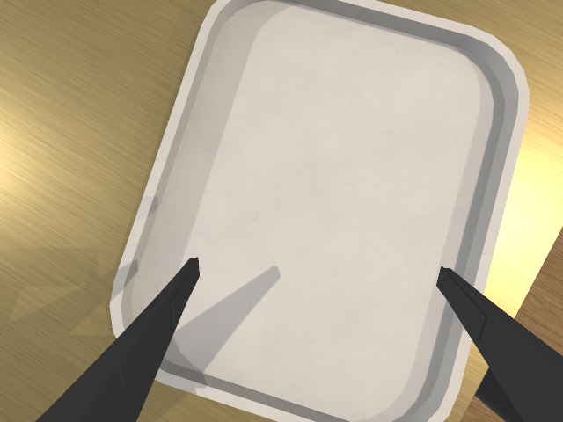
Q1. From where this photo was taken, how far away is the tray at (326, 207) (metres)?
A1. About 0.232 m.

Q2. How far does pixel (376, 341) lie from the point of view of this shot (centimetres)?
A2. About 22.3 cm.

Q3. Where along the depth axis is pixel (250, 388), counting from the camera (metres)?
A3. About 0.222 m.

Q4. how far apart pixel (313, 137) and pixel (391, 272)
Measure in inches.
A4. About 4.6 in.

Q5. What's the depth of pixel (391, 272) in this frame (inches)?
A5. About 8.9 in.

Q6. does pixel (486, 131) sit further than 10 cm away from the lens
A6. Yes.

